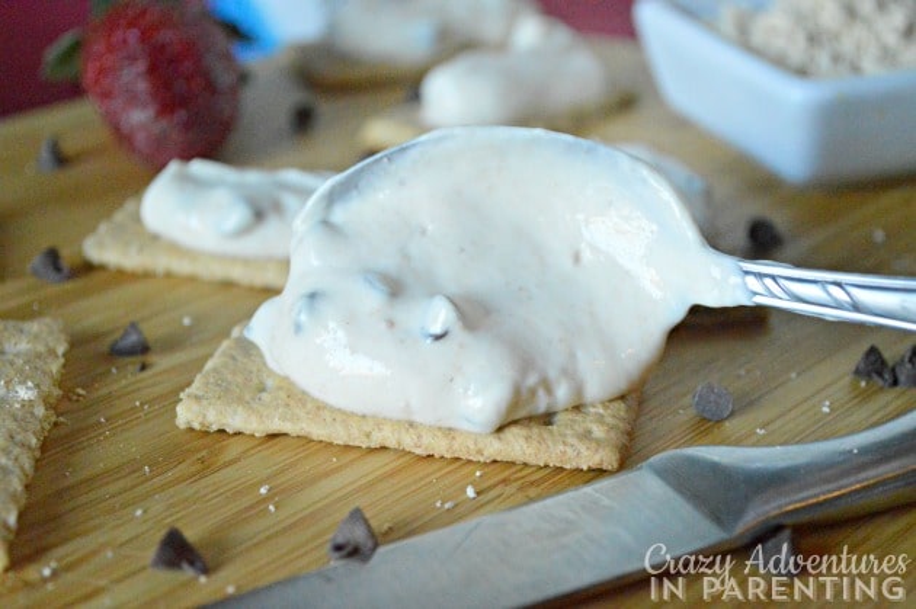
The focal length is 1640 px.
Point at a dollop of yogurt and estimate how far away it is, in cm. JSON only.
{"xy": [486, 279], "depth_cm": 22.6}
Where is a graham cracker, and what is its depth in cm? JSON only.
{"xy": [316, 420], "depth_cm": 22.5}
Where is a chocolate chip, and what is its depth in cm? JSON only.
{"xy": [178, 554], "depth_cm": 20.5}
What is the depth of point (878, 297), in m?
0.21
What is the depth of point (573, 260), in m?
0.23
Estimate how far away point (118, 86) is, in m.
0.30
